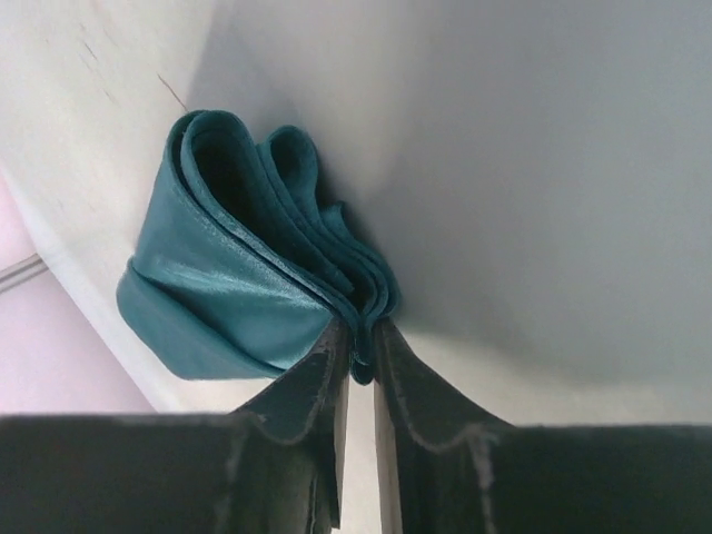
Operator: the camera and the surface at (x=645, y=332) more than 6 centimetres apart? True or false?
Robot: True
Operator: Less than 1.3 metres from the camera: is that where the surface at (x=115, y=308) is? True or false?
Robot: True
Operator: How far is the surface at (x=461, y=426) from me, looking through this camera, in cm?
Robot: 7.0 centimetres
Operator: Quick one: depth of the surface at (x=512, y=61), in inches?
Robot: 3.2 inches
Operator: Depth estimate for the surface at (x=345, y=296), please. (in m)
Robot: 0.140 metres
